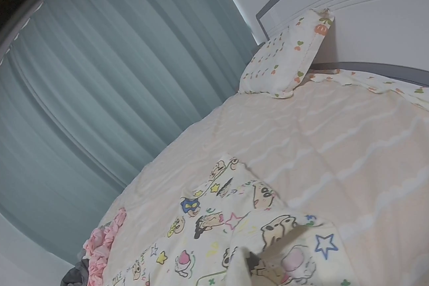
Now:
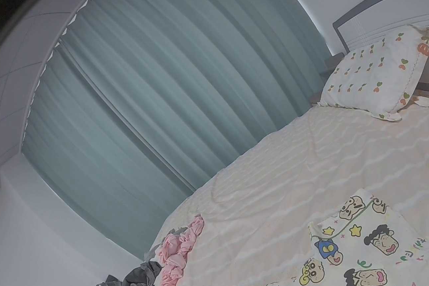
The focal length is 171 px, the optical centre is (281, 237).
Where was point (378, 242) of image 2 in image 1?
[223, 191]
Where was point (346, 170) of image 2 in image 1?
[228, 143]
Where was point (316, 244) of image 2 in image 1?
[181, 203]
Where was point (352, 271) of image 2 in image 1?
[201, 217]
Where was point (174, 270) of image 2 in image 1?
[99, 260]
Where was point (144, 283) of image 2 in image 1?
[79, 282]
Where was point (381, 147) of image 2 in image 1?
[261, 120]
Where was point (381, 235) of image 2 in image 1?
[227, 186]
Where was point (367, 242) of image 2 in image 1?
[217, 194]
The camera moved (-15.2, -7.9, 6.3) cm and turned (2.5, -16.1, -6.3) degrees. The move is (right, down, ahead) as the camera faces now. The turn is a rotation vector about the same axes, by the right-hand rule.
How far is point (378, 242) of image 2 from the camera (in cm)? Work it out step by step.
In image 1: (223, 191)
Lens distortion: too large to triangulate
Estimated depth ≈ 23.4 cm
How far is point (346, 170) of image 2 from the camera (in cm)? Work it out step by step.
In image 1: (228, 143)
Lens distortion: too large to triangulate
Estimated depth ≈ 38.7 cm
